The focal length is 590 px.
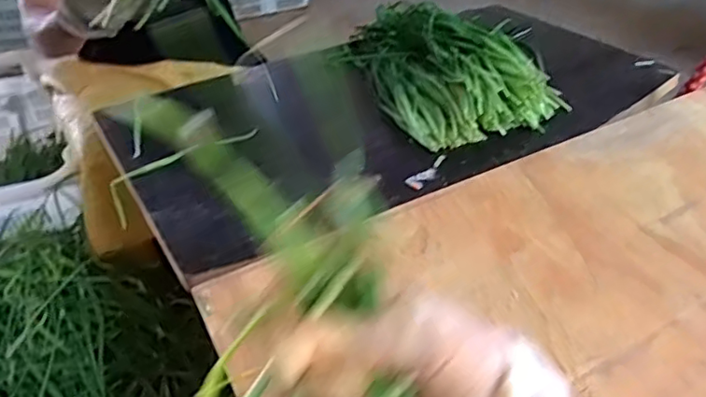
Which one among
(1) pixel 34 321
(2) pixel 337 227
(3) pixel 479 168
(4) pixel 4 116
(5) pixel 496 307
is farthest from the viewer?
(4) pixel 4 116

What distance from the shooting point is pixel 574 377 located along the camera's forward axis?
1.672 ft

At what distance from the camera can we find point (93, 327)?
1.022 metres

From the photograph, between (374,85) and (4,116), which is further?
(4,116)

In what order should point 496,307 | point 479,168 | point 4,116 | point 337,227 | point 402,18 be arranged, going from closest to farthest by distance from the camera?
1. point 337,227
2. point 496,307
3. point 479,168
4. point 402,18
5. point 4,116

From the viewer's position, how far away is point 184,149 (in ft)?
2.992

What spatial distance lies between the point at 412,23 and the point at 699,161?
56.5 cm

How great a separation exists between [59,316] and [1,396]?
14.3cm

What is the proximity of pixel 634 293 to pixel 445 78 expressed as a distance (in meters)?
0.441

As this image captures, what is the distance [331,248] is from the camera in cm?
22.3

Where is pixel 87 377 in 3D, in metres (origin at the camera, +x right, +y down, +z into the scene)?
(-0.429, 0.291, 0.989)

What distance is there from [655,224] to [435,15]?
20.07 inches

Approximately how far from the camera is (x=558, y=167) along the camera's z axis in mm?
771

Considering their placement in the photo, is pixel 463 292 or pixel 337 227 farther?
pixel 463 292

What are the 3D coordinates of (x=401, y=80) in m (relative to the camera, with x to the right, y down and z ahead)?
(0.080, -0.193, 0.971)

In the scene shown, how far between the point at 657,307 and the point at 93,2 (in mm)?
916

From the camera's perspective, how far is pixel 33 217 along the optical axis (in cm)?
114.9

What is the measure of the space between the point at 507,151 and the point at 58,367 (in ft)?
2.607

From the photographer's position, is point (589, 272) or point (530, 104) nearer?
point (589, 272)

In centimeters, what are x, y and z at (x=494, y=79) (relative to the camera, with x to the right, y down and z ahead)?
(20.9, -17.5, 86.2)

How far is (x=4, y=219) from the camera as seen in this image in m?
1.139

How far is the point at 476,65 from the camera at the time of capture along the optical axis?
87.9cm

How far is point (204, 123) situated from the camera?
96.2 centimetres
